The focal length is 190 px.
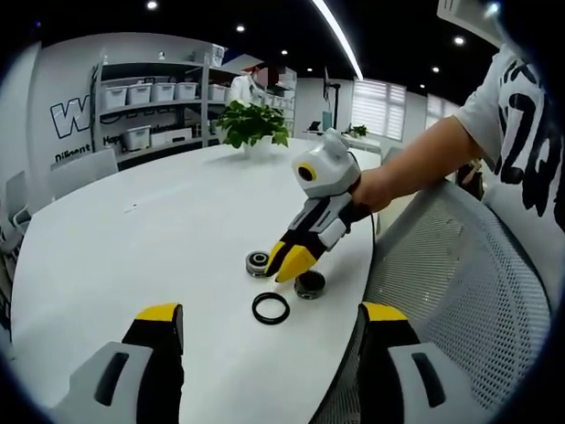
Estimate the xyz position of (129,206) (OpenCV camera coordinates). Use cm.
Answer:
(-44.1, -1.9, 43.3)

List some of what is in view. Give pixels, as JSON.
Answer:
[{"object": "mesh chair", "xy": [447, 270]}]

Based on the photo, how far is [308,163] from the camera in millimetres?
236

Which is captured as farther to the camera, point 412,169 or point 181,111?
point 181,111

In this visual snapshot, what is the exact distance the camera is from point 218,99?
2.35m

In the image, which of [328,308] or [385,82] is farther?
[385,82]

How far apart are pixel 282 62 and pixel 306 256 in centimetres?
527.5

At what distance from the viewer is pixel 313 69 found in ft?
14.57

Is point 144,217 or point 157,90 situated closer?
point 144,217

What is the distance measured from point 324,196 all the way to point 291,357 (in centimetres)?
20.7

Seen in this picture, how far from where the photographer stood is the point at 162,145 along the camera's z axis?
1950 millimetres

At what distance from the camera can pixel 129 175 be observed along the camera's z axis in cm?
70.6

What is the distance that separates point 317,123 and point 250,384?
236.1cm

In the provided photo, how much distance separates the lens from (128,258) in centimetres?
26.3

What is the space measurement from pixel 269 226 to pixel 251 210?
80 mm

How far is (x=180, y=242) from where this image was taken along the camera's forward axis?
324 mm

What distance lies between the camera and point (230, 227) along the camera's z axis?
383mm

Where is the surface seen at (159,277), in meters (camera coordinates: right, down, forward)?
(-0.189, 0.099, 0.242)
